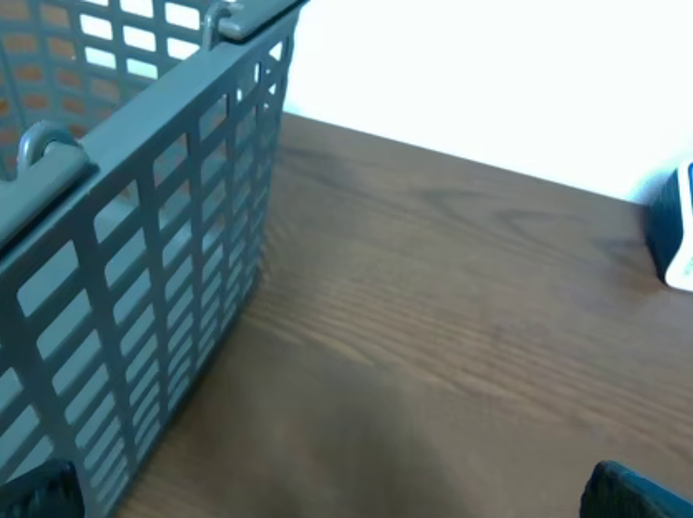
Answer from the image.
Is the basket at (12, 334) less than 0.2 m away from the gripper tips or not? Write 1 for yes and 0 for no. 1
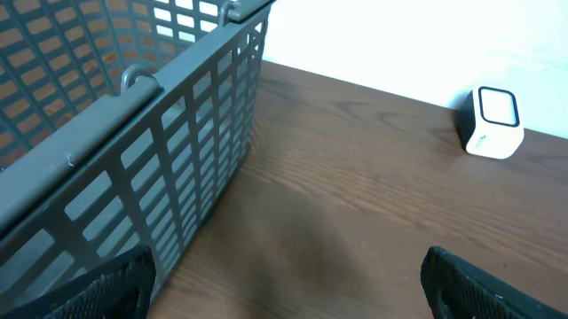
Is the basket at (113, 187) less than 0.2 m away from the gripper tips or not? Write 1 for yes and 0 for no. 1
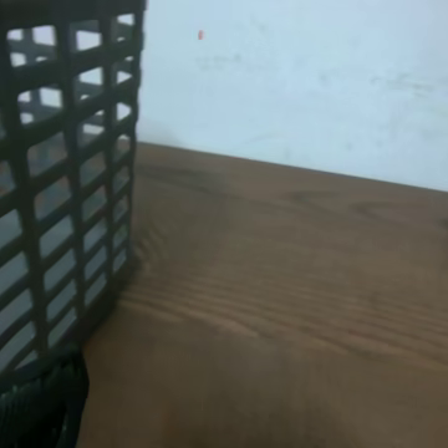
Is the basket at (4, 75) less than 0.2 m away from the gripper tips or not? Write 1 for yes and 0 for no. 1
